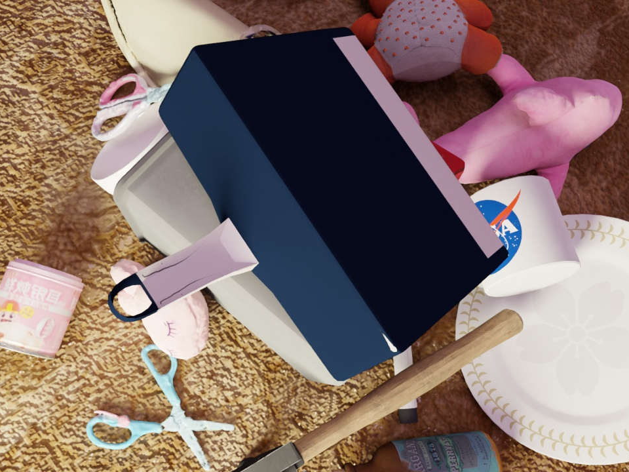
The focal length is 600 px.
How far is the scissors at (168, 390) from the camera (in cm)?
57.5
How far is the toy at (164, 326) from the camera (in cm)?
55.4
